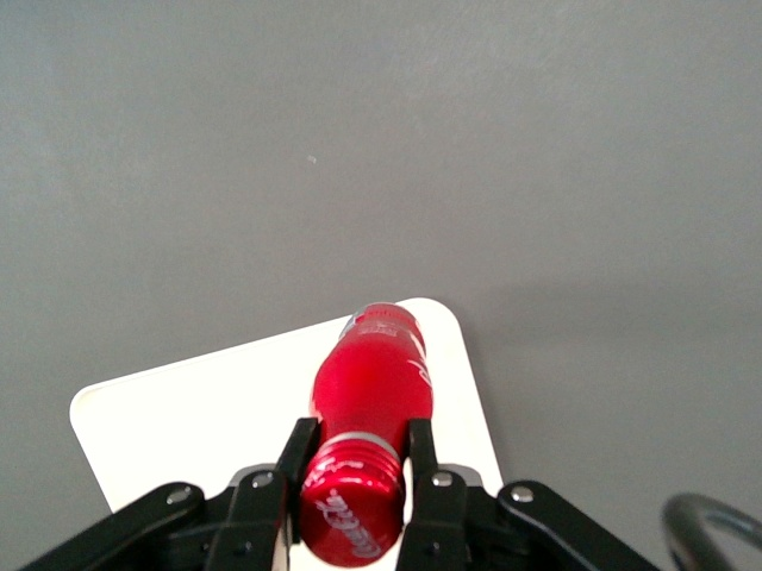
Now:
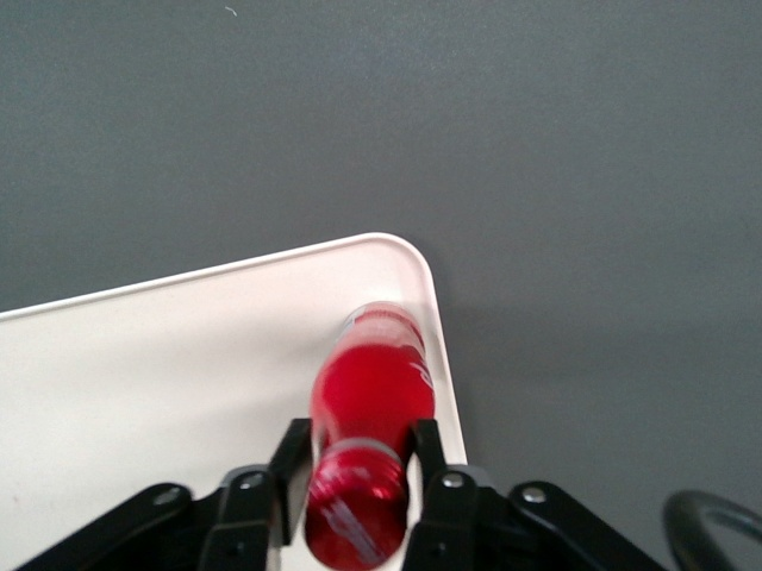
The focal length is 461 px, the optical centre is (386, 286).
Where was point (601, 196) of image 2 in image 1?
[585, 258]
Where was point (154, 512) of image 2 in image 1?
on the gripper
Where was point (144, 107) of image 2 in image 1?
[256, 224]
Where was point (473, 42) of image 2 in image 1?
[476, 159]
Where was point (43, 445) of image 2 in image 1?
[196, 452]
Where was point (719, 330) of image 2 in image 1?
[697, 354]
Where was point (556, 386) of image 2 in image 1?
[564, 402]
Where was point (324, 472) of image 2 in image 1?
moved
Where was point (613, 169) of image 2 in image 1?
[592, 238]
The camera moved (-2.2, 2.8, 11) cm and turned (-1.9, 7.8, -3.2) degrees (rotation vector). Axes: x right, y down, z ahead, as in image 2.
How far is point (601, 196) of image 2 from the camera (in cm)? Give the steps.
Match in image 1: (585, 258)
Lens distortion: small
Without the rotation = (585, 258) rotated by (1.9, -7.8, 3.2) degrees = (516, 253)
Disparity in x = 516 - 601 = -85 px
Pixels from centre = 516 - 386 = 130 px
Depth = (focal length * move right - pixels from centre * move ahead) / disparity = (461 * (-2.2) - 130 * 11) / (-85) = (-1014.2 - 1430) / (-85) = -2444.2 / (-85) = 28.8 cm
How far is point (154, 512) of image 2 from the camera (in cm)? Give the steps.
Match in image 1: it moves with the camera, so can't triangulate
Depth ≈ 9.9 cm
